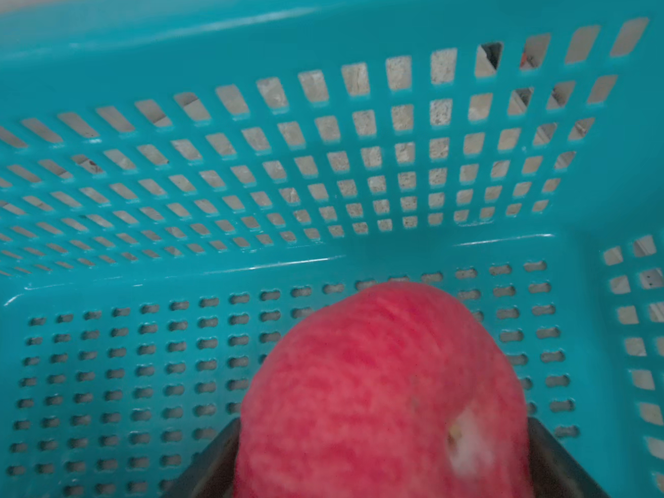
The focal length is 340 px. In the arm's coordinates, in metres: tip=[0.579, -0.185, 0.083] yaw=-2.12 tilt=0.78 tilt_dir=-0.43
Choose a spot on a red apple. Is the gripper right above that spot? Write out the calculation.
Red apple: pixel (383, 399)
Spot straight below the gripper: (384, 427)
Error right in the image ≈ 0.003 m
Error up in the image ≈ 0.010 m
Image right, in the arm's axes = (cos(yaw), sin(yaw)) = (cos(-2.12), sin(-2.12)) = (-0.522, -0.853)
Image up, in the arm's axes = (-sin(yaw), cos(yaw)) = (0.853, -0.522)
Move = error right × image right + error up × image up = 0.003 × (-0.522, -0.853) + 0.010 × (0.853, -0.522) = (0.007, -0.008) m
Goal = tip + move = (0.579, -0.185) + (0.007, -0.008) = (0.586, -0.193) m
Distance to move = √(0.007² + (-0.008)²) = 0.011 m
Lined up (within 0.02 m)? 0.011 < 0.02, so yes
